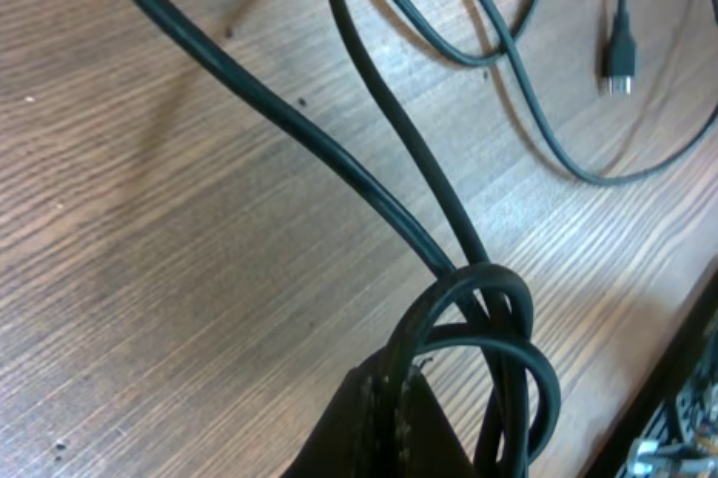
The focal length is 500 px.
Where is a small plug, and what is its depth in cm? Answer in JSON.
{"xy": [620, 56], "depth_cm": 32.9}
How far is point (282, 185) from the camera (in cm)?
20.2
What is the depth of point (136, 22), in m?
0.162
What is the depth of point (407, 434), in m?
0.068
